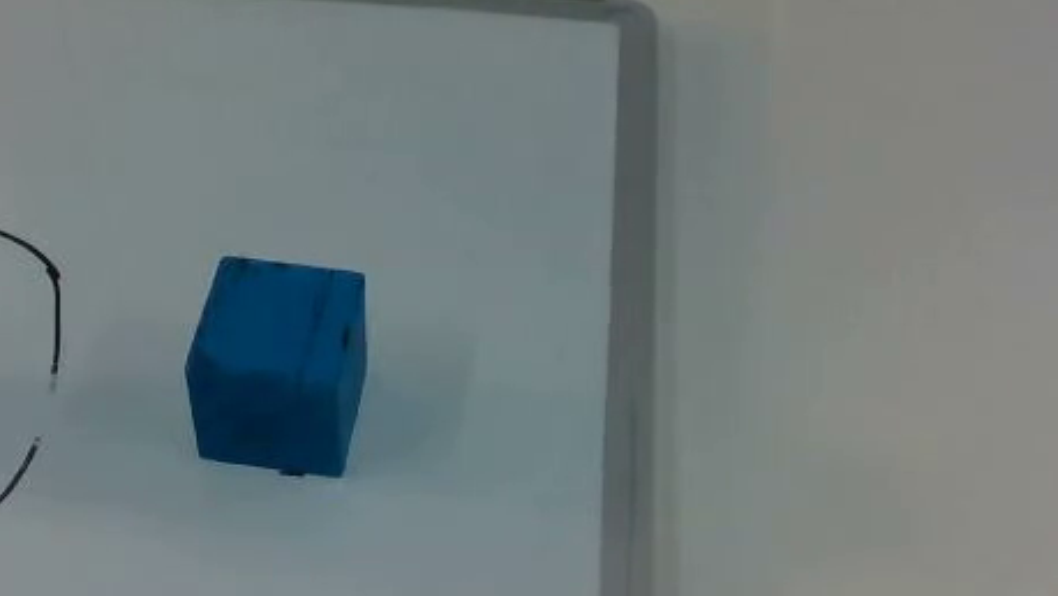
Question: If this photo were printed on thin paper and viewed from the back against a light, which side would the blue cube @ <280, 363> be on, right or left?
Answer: right

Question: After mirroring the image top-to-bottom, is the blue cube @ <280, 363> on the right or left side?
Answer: left

